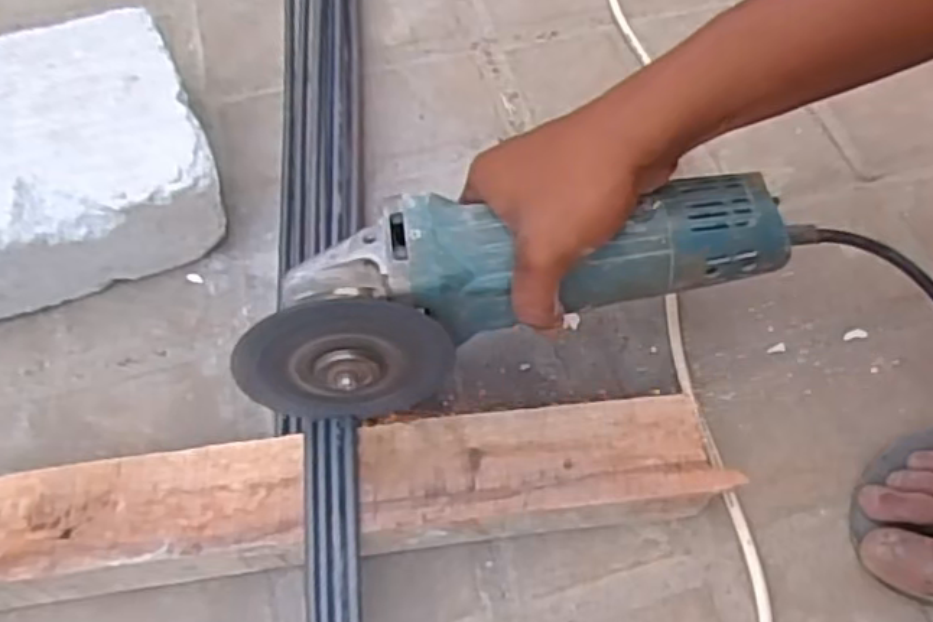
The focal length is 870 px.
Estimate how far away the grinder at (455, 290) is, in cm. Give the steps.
Endpoints: (229, 372), (758, 172)
Actual span ~ 28.8 cm
Span in pixels = sqrt((758 - 229)**2 + (372 - 172)**2) = 566 px
Depth = focal length * actual span / span in pixels = 870 * 28.8 / 566 = 44.3 cm
